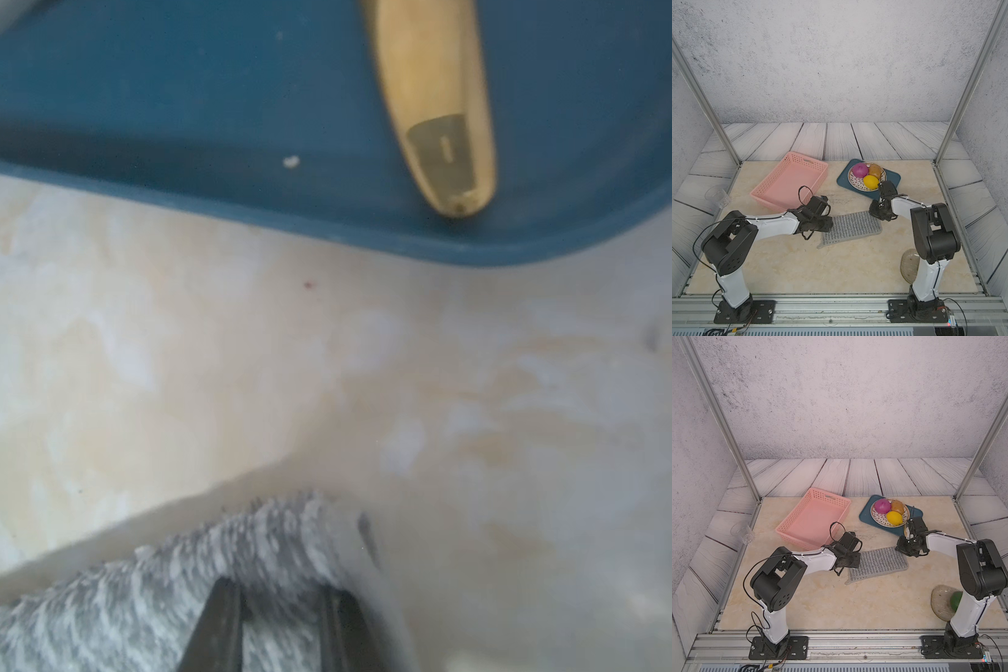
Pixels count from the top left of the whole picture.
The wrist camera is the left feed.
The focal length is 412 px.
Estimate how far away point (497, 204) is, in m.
0.071
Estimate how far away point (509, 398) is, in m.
0.077
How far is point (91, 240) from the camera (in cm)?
10.7
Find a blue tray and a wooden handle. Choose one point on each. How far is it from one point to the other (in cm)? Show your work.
Blue tray: at (159, 153), depth ≈ 9.4 cm
Wooden handle: at (433, 90), depth ≈ 6.8 cm
Difference across the image ≈ 5.4 cm
Depth difference = 9.4 − 6.8 = 2.6 cm
Total distance = √(difference across the image² + depth difference²) = √(5.4² + 2.6²) = 6.0 cm
